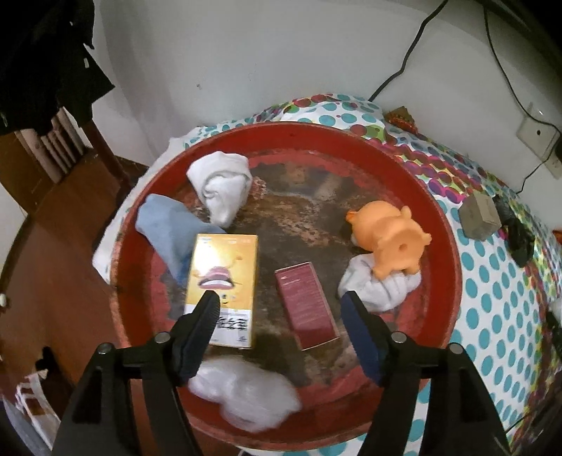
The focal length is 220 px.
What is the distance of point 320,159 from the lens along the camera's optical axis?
0.867 ft

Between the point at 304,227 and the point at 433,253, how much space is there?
0.140 m

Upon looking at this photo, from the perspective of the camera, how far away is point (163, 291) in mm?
181

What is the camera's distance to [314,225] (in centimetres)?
21.5

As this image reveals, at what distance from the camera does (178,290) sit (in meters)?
0.182

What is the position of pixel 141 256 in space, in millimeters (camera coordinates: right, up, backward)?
(-142, -19, -189)

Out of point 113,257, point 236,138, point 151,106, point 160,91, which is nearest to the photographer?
point 113,257

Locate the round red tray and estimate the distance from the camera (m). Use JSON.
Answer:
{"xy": [446, 225], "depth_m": 0.167}

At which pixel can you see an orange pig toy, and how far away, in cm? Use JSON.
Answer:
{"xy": [390, 239], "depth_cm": 13.8}

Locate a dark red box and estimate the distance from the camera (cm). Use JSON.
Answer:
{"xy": [306, 309], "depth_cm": 14.5}

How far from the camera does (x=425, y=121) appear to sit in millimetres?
293

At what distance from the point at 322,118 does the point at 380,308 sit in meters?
0.269

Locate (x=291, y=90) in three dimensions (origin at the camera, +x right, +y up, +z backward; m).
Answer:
(0.025, 0.314, -0.382)

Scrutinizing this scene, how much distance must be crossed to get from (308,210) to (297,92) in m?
0.320

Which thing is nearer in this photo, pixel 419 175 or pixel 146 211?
pixel 146 211

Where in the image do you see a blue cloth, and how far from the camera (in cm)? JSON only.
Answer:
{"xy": [165, 228], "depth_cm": 16.4}

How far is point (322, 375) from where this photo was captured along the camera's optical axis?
0.476ft

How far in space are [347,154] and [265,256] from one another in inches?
6.63

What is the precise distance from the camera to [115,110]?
0.706m

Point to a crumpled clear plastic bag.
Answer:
(246, 396)

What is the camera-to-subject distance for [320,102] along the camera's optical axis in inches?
11.90

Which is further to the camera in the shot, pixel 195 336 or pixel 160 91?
pixel 160 91

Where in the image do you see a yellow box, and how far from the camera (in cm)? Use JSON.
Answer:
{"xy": [223, 277], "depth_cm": 15.3}
